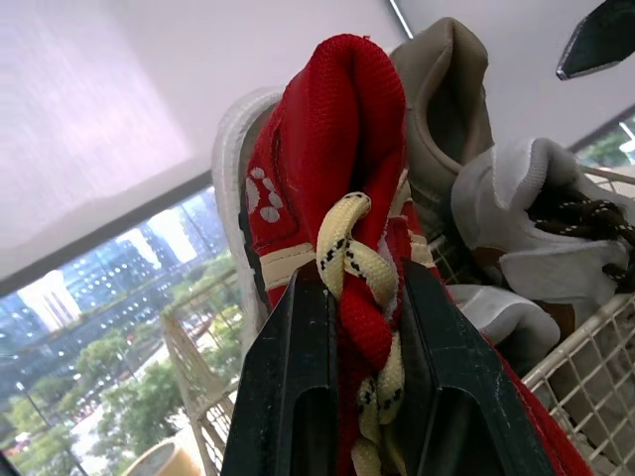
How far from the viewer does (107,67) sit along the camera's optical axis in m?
0.719

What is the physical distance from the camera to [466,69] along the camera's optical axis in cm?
19.9

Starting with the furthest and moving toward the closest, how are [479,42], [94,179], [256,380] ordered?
[94,179] > [479,42] > [256,380]

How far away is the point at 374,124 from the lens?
80mm

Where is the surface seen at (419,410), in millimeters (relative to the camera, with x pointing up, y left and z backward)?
(-29, -17, -64)

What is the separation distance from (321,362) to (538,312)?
0.365 feet

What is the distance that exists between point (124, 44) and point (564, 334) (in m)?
0.832

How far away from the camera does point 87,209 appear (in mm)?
727

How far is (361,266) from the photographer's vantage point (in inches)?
2.80

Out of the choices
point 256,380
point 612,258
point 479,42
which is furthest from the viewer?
point 479,42

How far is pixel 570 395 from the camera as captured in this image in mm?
146

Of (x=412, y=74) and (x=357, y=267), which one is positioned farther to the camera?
(x=412, y=74)

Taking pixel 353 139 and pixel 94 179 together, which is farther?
pixel 94 179

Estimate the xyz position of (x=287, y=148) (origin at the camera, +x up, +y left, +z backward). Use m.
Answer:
(0.020, 0.007, -0.090)

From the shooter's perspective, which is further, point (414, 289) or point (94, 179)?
point (94, 179)

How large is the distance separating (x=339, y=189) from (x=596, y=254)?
10.9 centimetres

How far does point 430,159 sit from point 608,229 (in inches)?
3.25

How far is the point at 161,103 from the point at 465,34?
68.6 cm

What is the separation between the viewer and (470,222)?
0.165m

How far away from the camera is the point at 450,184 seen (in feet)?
0.639

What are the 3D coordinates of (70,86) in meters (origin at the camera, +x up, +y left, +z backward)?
(0.266, 0.452, -0.706)

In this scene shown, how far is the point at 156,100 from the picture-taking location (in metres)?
0.744

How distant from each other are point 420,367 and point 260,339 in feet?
0.089
